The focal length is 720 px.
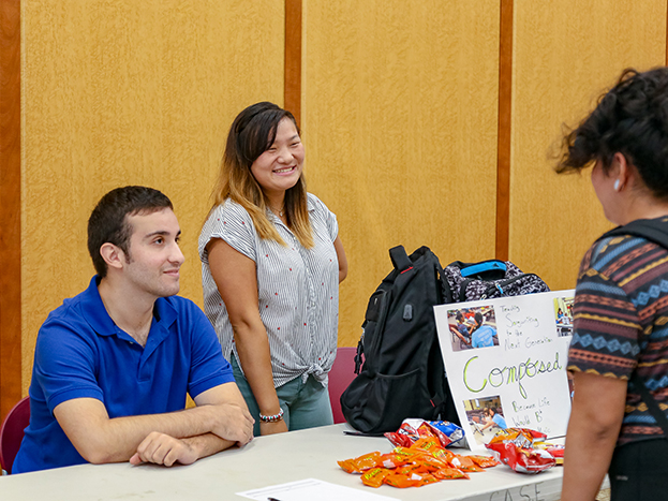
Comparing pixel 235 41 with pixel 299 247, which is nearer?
pixel 299 247

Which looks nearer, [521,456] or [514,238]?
[521,456]

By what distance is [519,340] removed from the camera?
193 cm

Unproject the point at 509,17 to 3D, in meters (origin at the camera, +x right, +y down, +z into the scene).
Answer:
(1.06, -1.40, 4.32)

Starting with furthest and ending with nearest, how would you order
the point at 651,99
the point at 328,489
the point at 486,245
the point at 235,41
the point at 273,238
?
1. the point at 486,245
2. the point at 235,41
3. the point at 273,238
4. the point at 328,489
5. the point at 651,99

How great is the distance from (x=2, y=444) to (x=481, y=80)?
325cm

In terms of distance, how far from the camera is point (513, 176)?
440cm

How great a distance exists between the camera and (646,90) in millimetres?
1072

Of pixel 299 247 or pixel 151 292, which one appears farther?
pixel 299 247

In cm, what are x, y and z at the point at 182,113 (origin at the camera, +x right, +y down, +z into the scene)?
(-70, -63, 335)

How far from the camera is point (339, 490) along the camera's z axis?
150cm

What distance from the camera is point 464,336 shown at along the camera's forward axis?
189 cm

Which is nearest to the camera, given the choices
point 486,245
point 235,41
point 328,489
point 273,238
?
point 328,489

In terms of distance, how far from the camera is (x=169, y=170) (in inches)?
131

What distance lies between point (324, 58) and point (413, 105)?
60 centimetres

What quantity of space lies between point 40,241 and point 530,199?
9.37ft

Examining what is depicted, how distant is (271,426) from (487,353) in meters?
0.69

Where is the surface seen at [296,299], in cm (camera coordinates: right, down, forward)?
(-12, 15, 223)

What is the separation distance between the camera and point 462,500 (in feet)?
4.85

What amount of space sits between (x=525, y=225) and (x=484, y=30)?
3.97 feet

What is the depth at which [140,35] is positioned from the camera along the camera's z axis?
10.6ft

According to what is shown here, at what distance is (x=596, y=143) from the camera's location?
43.8 inches

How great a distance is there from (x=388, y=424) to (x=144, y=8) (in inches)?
88.1
